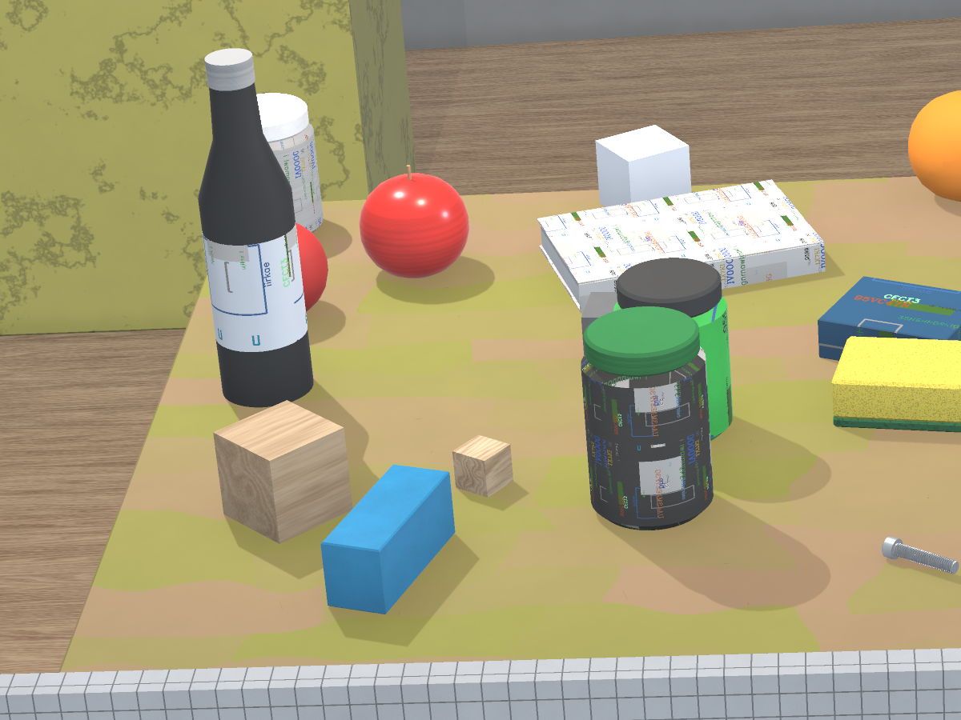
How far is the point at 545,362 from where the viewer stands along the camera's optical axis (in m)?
2.17

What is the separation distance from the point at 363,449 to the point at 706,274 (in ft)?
0.80

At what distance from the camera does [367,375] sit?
217.5 cm

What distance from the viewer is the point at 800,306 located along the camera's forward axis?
2.22 meters

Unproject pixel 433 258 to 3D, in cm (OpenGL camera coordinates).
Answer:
(-3.2, 7.0, -227.7)

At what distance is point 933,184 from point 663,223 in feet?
0.64

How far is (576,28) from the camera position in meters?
5.22

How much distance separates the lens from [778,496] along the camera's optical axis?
1.98 m

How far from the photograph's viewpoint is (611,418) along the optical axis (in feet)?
6.31

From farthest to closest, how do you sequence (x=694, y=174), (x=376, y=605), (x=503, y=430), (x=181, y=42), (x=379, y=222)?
(x=694, y=174)
(x=181, y=42)
(x=379, y=222)
(x=503, y=430)
(x=376, y=605)

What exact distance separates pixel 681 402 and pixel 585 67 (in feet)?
10.62

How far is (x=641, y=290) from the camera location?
201.4cm

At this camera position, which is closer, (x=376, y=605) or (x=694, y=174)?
(x=376, y=605)

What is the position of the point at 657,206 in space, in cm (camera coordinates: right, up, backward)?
(12.5, 10.8, -233.2)

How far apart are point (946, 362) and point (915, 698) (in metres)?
0.50

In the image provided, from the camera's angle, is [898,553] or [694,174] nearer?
[898,553]

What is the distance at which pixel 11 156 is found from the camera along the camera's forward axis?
14.026ft
